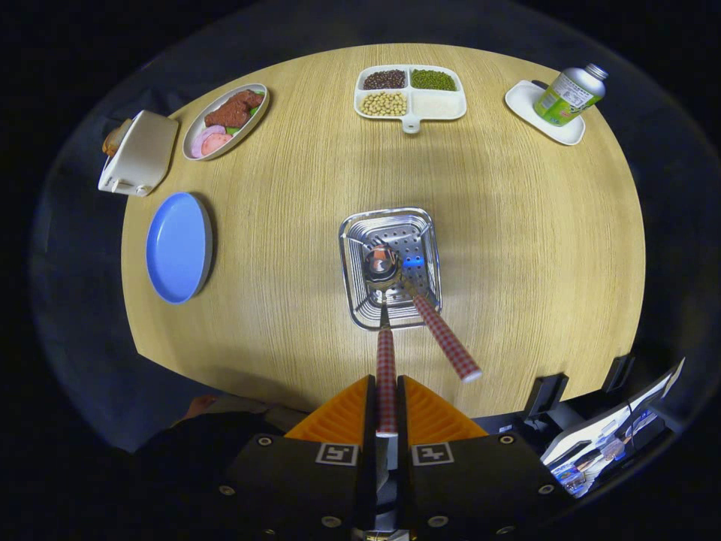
- 3D distance between the blue plate near column 178, row 246 and the spot at column 375, row 125: 395 mm
- sensor-to-spot at column 240, row 237 distance: 335 mm
- viewer distance to the spot at column 295, row 376: 338 mm
- lens-to-round wooden worktop near column 538, row 248 distance: 250 mm
